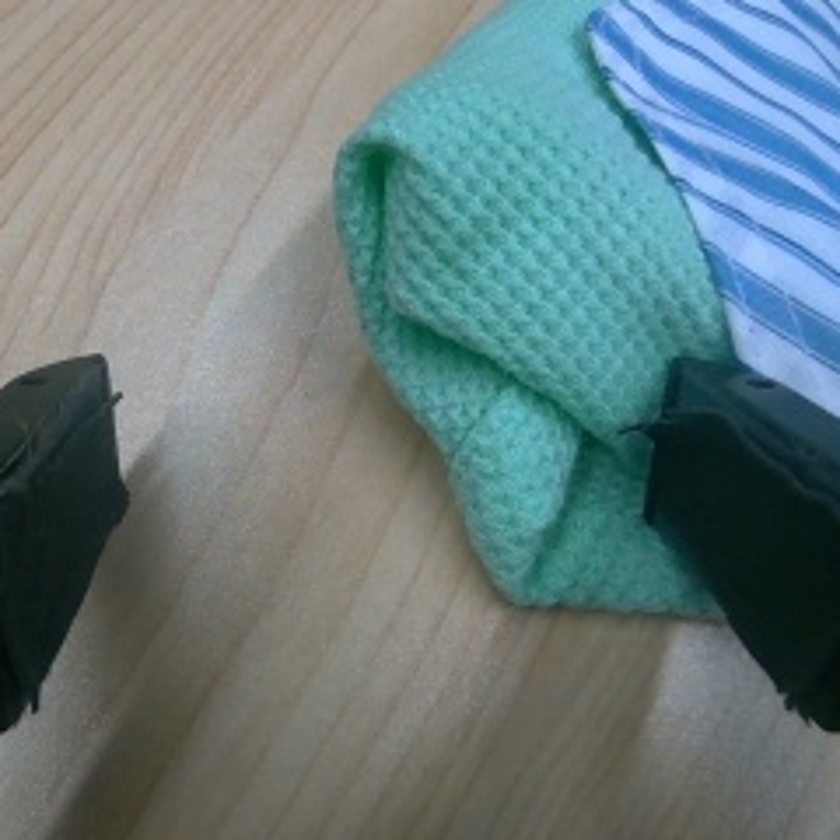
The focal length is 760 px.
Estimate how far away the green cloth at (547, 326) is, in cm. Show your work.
Actual size ≈ 7.6 cm
Opposite edges: (437, 65), (668, 610)
Apparent size = sqrt((668 - 437)^2 + (610 - 65)^2) = 592 px
Distance from the camera = focal length * actual size / apparent size = 760 * 7.6 / 592 = 9.8 cm
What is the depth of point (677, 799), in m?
0.09
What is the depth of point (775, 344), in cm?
9.1
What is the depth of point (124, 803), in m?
0.09
